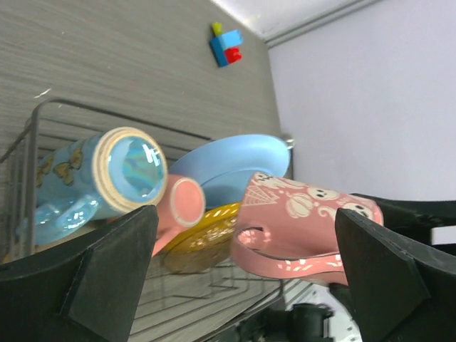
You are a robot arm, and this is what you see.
<question>how far sideways is the dish rack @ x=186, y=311 from the tool tip
1: 9.9 cm to the right 2: 9.9 cm to the left</question>
<answer>2: 9.9 cm to the left</answer>
<question>From fingertips to the speckled pink mug @ x=284, y=246, what's the distance?
1: 11.1 cm 2: 5.1 cm</question>
<answer>1: 11.1 cm</answer>
